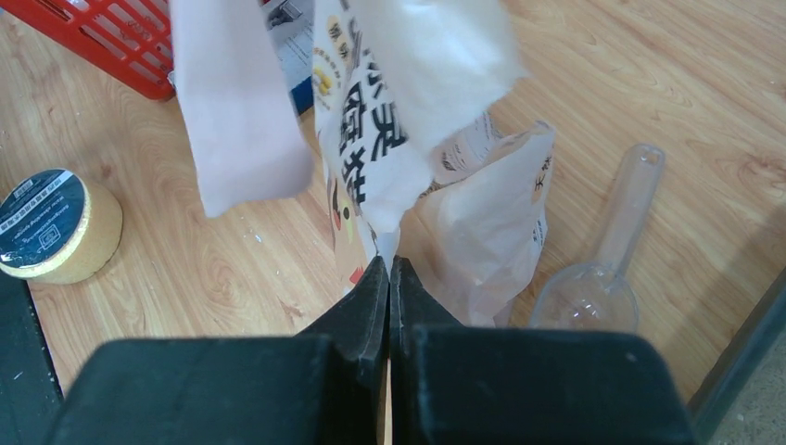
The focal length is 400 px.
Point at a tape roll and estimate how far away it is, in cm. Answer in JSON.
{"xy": [61, 213], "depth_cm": 35.2}
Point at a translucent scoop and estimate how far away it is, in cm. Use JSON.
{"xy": [588, 297], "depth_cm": 27.2}
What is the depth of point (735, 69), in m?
0.321
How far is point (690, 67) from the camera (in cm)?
32.9
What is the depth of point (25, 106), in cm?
46.7
